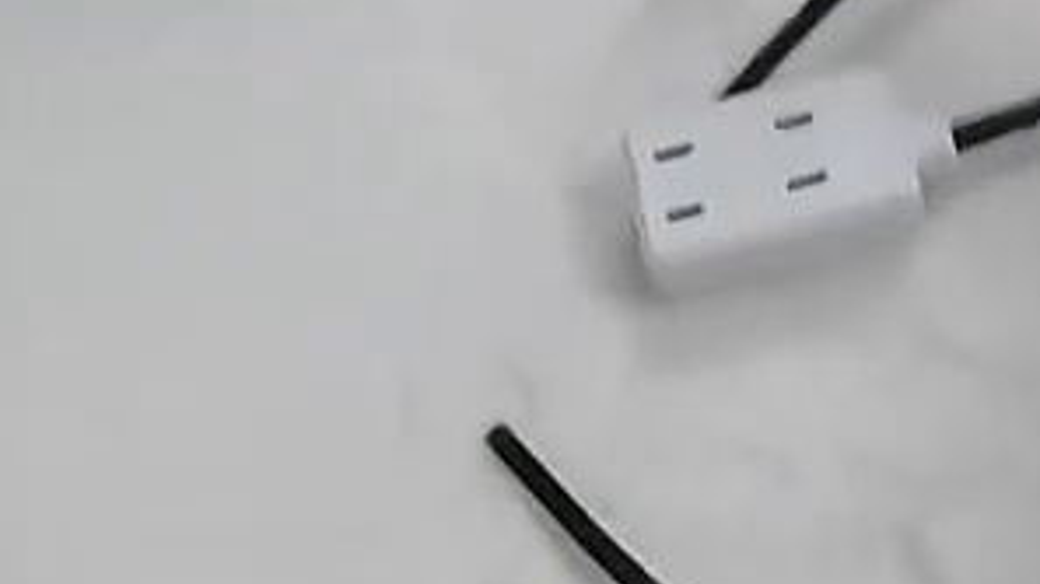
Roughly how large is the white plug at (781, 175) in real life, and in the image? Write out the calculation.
Actual span ≈ 5.2 cm
Endpoints: (635, 215), (946, 132)
Span in the image = √((946 - 635)² + (215 - 132)²) = 322 px
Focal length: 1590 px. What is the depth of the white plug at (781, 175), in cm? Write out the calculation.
Depth = focal length · actual span / span in the image = 1590 · 5.2 / 322 = 25.7 cm
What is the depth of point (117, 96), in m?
0.323
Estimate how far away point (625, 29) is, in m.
0.286
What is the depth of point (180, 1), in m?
0.320
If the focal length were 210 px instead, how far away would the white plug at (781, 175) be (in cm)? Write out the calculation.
Depth = focal length · actual span / span in the image = 210 · 5.2 / 322 = 3.4 cm
